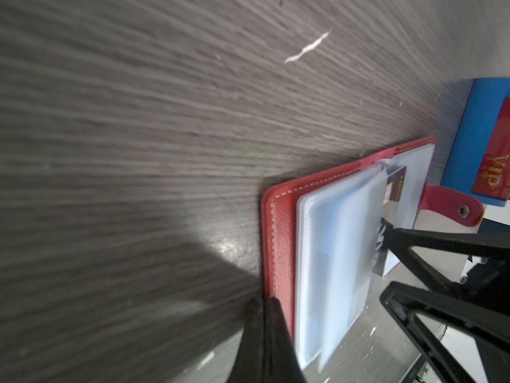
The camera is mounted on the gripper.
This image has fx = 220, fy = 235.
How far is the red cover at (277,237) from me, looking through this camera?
3.3 in
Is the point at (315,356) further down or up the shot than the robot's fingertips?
Down
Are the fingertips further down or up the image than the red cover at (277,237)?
Down
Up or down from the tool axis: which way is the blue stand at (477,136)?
Up
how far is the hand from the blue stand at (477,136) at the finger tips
9.7 in
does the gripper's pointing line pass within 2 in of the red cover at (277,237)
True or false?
True
